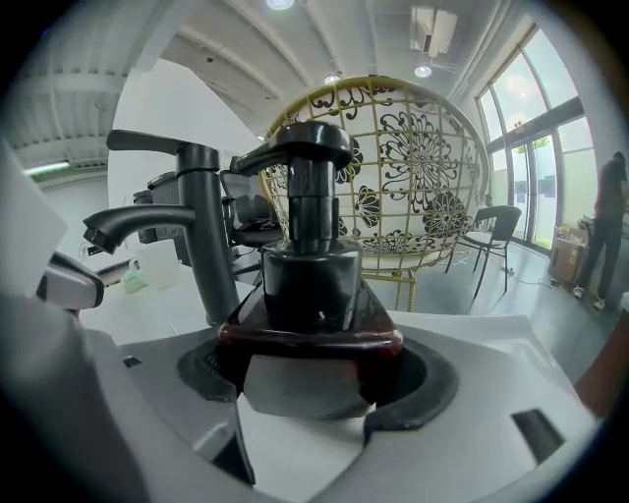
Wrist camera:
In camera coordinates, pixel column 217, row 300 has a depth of 5 in.
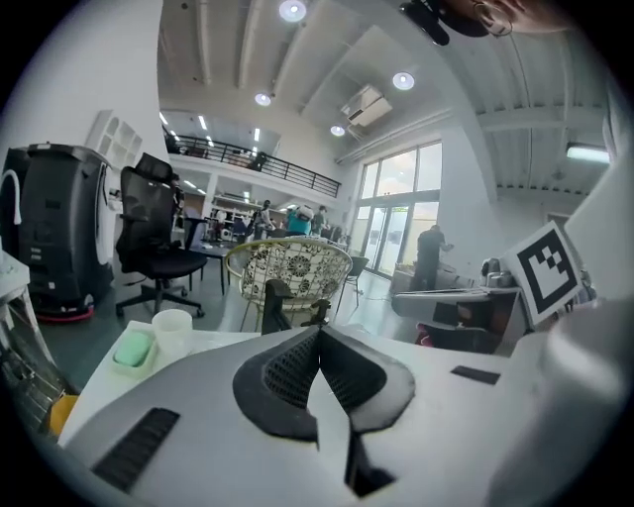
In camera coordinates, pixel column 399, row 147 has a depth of 155 in.
